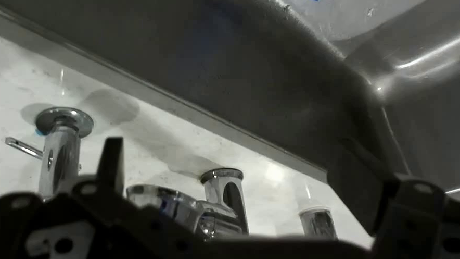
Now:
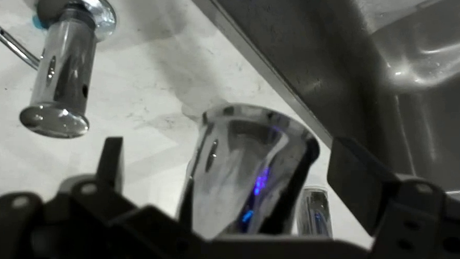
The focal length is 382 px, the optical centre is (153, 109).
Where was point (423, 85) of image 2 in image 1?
[409, 92]
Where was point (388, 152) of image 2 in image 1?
[387, 162]
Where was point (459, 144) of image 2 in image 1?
[452, 142]
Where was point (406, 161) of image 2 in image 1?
[403, 167]
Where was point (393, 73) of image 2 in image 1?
[376, 89]
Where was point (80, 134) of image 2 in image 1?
hidden
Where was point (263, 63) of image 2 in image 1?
[217, 124]
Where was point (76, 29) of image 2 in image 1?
[63, 132]
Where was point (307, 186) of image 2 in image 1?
[309, 208]
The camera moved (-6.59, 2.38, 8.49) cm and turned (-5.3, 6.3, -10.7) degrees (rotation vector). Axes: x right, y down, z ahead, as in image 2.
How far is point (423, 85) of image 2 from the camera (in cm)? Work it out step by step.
Same point in image 1: (409, 92)
Lens distortion: small
Corrected for the turn = (409, 92) rotated by (5.3, -6.3, 10.7) degrees = (355, 100)
Parallax in x = 355 - 423 = -68 px
Pixels from centre = 355 - 153 = 202 px
Depth = (focal length · move right - pixels from centre · move ahead) / parallax = (382 · (-6.59) - 202 · 8.49) / (-68) = (-2517.38 - 1714.98) / (-68) = -4232.36 / (-68) = 62.2 cm
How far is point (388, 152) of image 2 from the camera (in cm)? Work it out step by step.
Same point in image 1: (387, 162)
Lens distortion: small
Corrected for the turn = (387, 162) rotated by (5.3, -6.3, 10.7) degrees = (321, 160)
Parallax in x = 321 - 388 = -67 px
Pixels from centre = 321 - 153 = 168 px
Depth = (focal length · move right - pixels from centre · move ahead) / parallax = (382 · (-6.59) - 168 · 8.49) / (-67) = (-2517.38 - 1426.32) / (-67) = -3943.7 / (-67) = 58.9 cm
